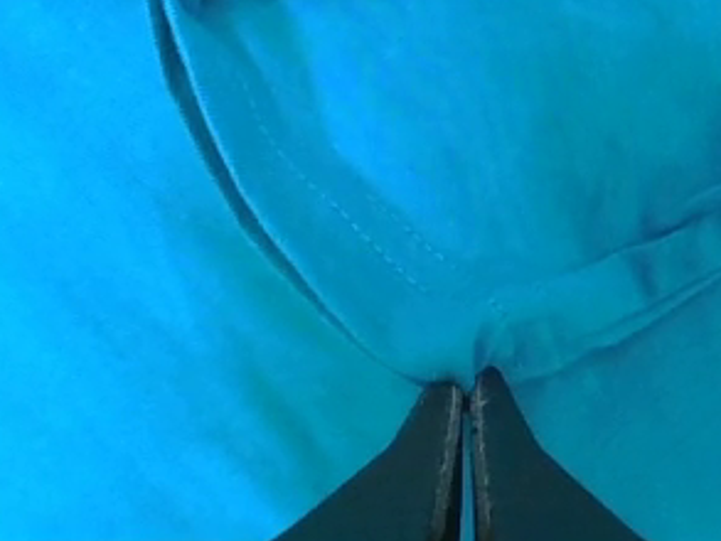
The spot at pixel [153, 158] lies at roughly 0.171 metres from the camera.
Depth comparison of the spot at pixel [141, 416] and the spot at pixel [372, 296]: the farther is the spot at pixel [141, 416].
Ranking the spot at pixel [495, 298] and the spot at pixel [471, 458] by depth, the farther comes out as the spot at pixel [495, 298].
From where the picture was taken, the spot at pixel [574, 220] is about 0.144 metres away.
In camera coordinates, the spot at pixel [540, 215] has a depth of 0.145 metres.
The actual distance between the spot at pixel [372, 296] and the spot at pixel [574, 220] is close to 0.033 metres.
